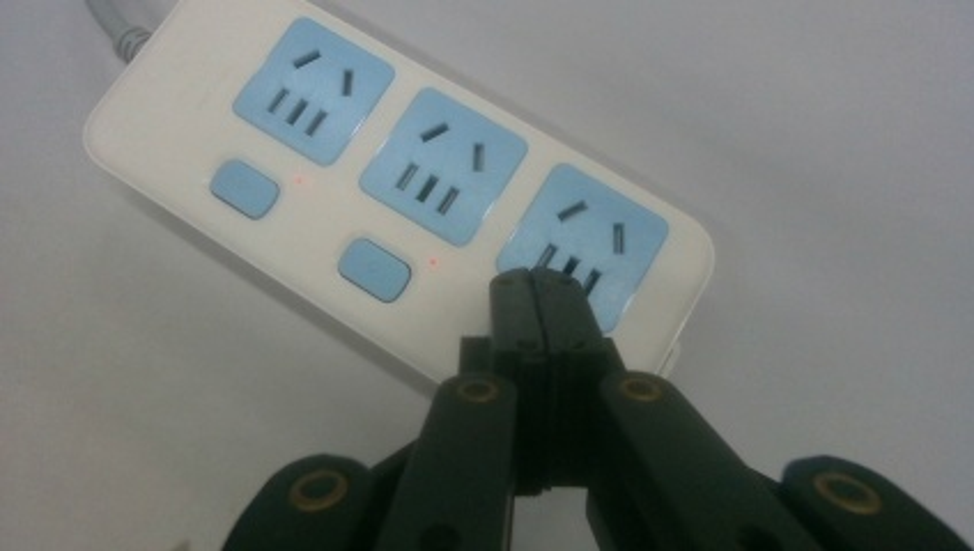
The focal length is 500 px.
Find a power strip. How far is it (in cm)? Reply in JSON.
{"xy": [377, 187], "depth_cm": 13.1}
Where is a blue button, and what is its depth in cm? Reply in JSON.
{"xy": [373, 269], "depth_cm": 12.7}
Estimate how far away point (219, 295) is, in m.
0.156
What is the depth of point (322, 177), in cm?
13.1
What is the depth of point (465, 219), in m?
0.129
